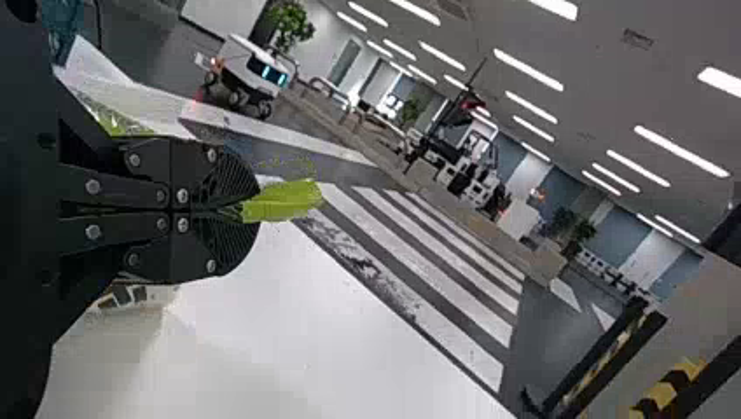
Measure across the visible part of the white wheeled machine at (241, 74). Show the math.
Physical span ≈ 89.7 cm
Edge pixels: (213, 57), (276, 95)
Apparent span = √((276 - 213)² + (95 - 57)²) = 74 px
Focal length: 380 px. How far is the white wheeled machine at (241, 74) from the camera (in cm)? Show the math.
Distance = focal length × physical span / apparent span = 380 × 89.7 / 74 = 460.6 cm
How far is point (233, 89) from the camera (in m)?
4.570
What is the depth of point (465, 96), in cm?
645.5
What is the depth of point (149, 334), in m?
0.293
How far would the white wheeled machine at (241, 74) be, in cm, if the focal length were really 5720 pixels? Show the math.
Distance = focal length × physical span / apparent span = 5720 × 89.7 / 74 = 6933.6 cm
